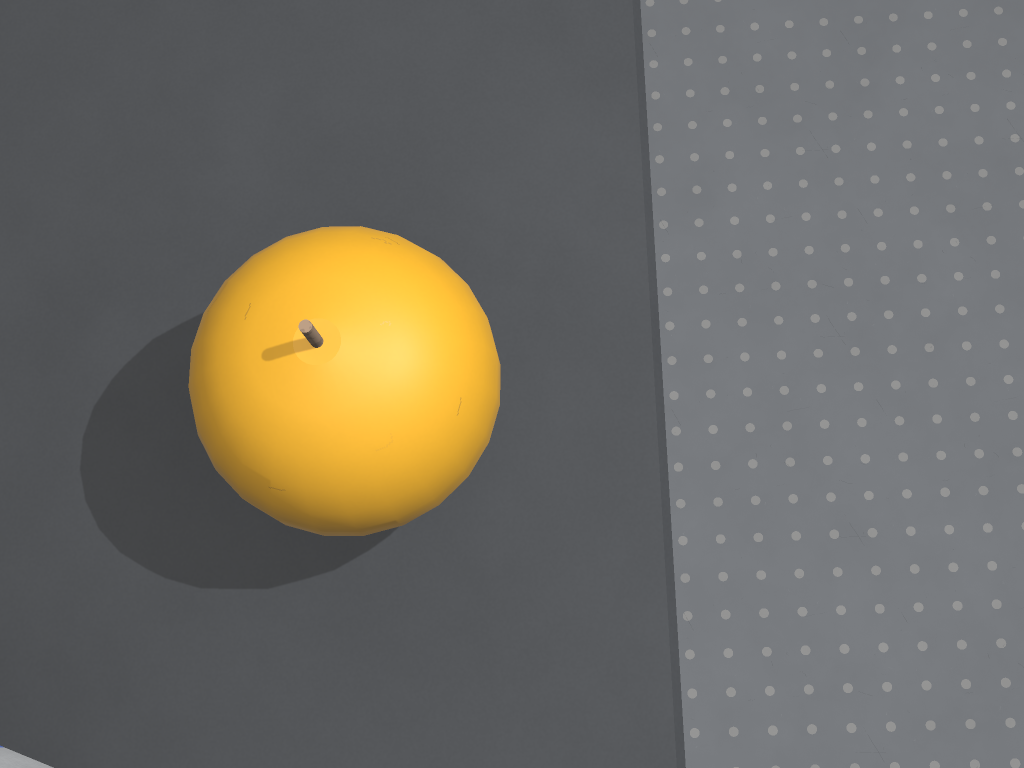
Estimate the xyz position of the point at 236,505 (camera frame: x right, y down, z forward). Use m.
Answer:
(-0.063, 0.028, 0.324)

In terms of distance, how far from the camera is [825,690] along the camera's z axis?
1107 millimetres

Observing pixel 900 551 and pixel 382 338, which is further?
pixel 900 551

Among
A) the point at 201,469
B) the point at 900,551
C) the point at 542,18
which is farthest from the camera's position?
the point at 900,551

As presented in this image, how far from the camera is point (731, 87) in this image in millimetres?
1240

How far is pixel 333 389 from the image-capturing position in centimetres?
26.8

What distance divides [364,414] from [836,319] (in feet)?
3.154

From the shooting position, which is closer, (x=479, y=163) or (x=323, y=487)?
(x=323, y=487)

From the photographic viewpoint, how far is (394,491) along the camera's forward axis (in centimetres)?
27.8

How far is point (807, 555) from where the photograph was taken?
1.134m

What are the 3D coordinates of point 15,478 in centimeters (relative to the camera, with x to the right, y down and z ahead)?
(-11.5, 2.2, 33.0)

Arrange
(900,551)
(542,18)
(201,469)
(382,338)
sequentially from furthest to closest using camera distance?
1. (900,551)
2. (542,18)
3. (201,469)
4. (382,338)

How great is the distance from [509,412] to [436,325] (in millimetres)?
54

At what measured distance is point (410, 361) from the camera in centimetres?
27.2

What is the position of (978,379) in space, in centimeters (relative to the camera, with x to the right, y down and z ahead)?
(38.1, -0.4, 115.9)

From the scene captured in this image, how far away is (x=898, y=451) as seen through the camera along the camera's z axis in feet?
3.771

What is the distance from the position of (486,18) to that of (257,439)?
0.134 m

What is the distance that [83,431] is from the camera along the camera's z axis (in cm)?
33.2

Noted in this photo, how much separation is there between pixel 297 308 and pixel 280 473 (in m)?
0.032

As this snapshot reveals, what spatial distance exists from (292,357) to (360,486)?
1.11 inches

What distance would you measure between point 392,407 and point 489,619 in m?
0.067

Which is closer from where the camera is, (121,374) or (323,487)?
(323,487)

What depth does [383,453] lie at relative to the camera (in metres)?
0.272
